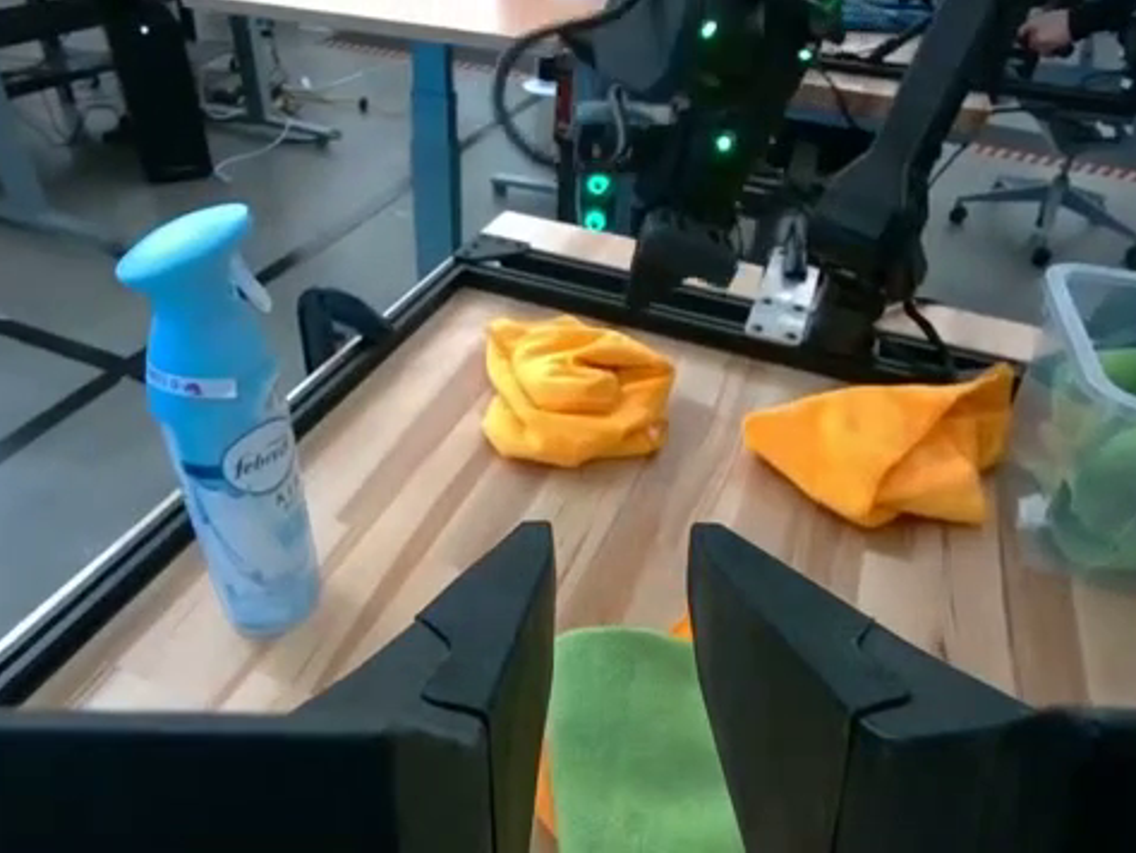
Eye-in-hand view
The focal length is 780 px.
is the white-and-blue bottle over 0.097m wide
Answer:
no
